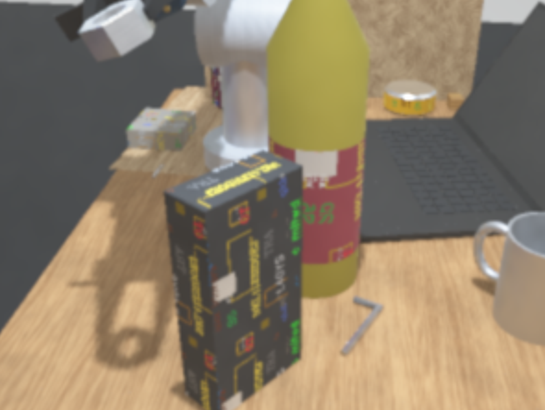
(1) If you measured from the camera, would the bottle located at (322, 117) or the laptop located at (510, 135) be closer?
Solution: Of the laptop located at (510, 135) and the bottle located at (322, 117), the one nearer the lens is the bottle.
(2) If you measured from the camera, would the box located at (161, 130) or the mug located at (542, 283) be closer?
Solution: Of the mug located at (542, 283) and the box located at (161, 130), the one nearer the lens is the mug.
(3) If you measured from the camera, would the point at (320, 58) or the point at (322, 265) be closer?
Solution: Of the point at (322, 265) and the point at (320, 58), the one nearer the lens is the point at (320, 58).
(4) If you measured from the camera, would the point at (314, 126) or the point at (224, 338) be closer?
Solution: Of the point at (224, 338) and the point at (314, 126), the one nearer the lens is the point at (224, 338).
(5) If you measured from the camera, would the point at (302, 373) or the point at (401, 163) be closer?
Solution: Of the point at (401, 163) and the point at (302, 373), the one nearer the lens is the point at (302, 373).
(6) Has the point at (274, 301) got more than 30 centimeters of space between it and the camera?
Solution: Yes.
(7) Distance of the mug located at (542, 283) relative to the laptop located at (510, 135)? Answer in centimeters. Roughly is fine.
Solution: The distance of the laptop located at (510, 135) from the mug located at (542, 283) is about 37 centimeters.
